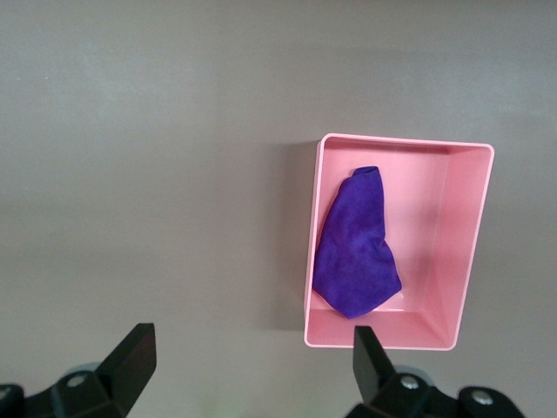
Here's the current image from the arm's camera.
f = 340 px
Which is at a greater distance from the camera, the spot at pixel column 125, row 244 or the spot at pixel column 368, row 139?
The spot at pixel column 125, row 244.
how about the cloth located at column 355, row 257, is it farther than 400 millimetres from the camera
Yes.
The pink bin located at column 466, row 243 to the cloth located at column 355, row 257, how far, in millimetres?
168 millimetres.
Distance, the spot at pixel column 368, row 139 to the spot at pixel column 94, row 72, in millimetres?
427 millimetres.
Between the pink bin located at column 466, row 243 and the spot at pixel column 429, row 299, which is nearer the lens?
The pink bin located at column 466, row 243.
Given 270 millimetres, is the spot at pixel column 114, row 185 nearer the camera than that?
No.
